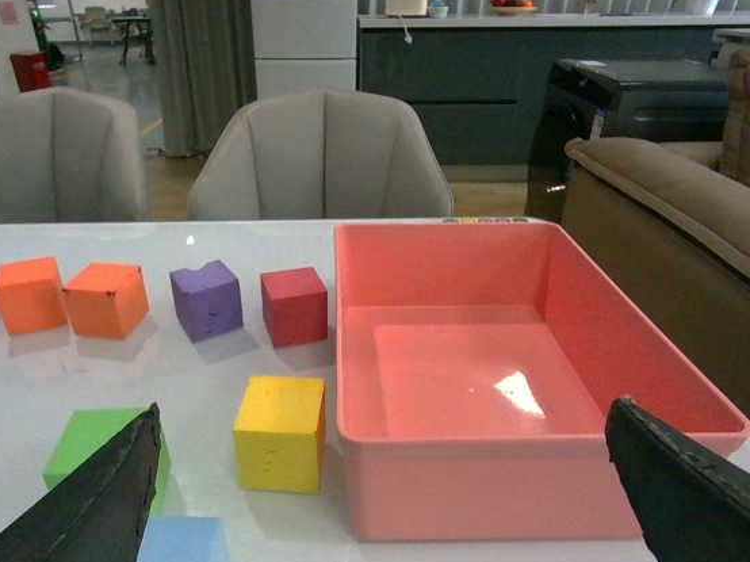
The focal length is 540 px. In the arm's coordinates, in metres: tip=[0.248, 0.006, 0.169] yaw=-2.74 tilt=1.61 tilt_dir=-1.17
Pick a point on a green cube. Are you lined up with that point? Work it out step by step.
Green cube: pixel (90, 432)
Going straight down, the gripper lands: below the picture
Error right in the picture ≈ -0.173 m
Error up in the picture ≈ 0.209 m
Picture right, in the arm's axes = (cos(yaw), sin(yaw)) = (cos(-2.74), sin(-2.74)) = (-0.920, -0.391)
Picture up, in the arm's axes = (-sin(yaw), cos(yaw)) = (0.391, -0.920)
Move = error right · picture right + error up · picture up = -0.173 · (-0.920, -0.391) + 0.209 · (0.391, -0.920) = (0.241, -0.125) m
New position = tip + move = (0.248, 0.006) + (0.241, -0.125) = (0.489, -0.119) m
Distance to move = √(0.241² + (-0.125)²) = 0.271 m
Lined up (within 0.02 m)? 0.271 ≥ 0.02, so no
